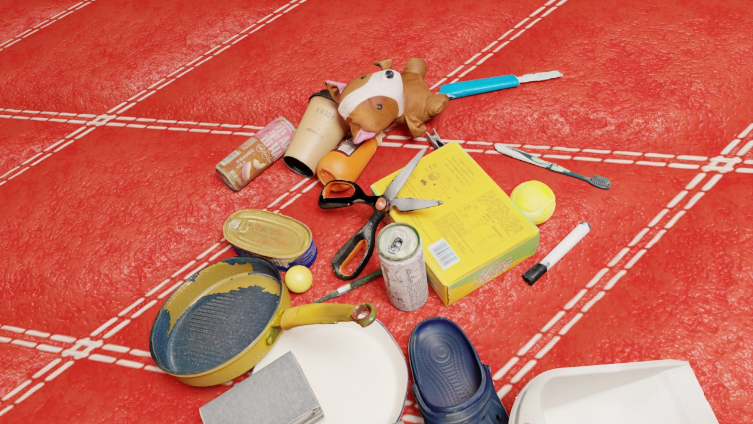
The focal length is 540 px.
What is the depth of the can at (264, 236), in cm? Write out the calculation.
Endpoints: (225, 221), (316, 256)
Physical span: about 15.1 cm
Apparent span = sqrt((316 - 225)^2 + (256 - 221)^2) = 97 px
Depth = focal length * physical span / apparent span = 540 * 15.1 / 97 = 84.1 cm
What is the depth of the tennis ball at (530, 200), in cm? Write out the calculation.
Endpoints: (518, 185), (551, 216)
Physical span: about 6.7 cm
Apparent span = sqrt((551 - 518)^2 + (216 - 185)^2) = 45 px
Depth = focal length * physical span / apparent span = 540 * 6.7 / 45 = 80.4 cm
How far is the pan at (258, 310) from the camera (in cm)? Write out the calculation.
Endpoints: (177, 379), (370, 303)
Physical span: about 26.5 cm
Apparent span = sqrt((370 - 177)^2 + (379 - 303)^2) = 207 px
Depth = focal length * physical span / apparent span = 540 * 26.5 / 207 = 69.1 cm
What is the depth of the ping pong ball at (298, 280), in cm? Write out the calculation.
Endpoints: (298, 264), (298, 293)
Physical span: about 4.2 cm
Apparent span = 293 - 264 = 29 px
Depth = focal length * physical span / apparent span = 540 * 4.2 / 29 = 78.2 cm
